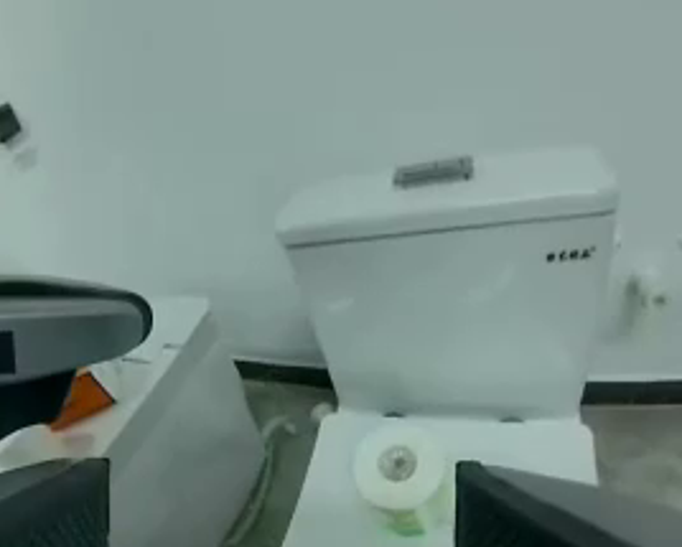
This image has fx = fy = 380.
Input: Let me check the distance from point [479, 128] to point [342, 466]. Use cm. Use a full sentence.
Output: From point [479, 128] to point [342, 466] it is 57.6 cm.
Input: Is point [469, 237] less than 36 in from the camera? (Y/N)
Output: Y
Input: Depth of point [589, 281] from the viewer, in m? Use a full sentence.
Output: In camera coordinates, point [589, 281] has a depth of 0.375 m.
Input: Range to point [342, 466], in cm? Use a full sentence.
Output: The estimated depth of point [342, 466] from the camera is 48.1 cm.
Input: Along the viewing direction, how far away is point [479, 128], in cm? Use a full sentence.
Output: In this image, the depth of point [479, 128] is roughly 63.6 cm.
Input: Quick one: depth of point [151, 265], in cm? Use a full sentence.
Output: The camera is separated from point [151, 265] by 107.2 cm.
